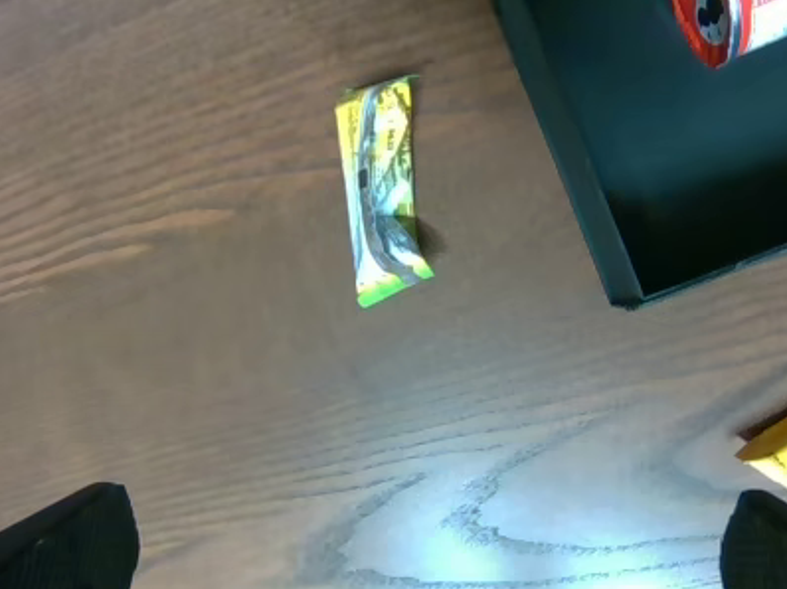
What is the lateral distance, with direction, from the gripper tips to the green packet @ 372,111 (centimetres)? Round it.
Roughly 3 centimetres to the left for the green packet @ 372,111.
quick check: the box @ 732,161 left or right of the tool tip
Right!
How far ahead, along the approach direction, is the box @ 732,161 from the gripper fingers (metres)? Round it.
0.27 metres.
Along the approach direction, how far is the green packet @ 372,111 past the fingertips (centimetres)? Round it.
Approximately 28 centimetres.
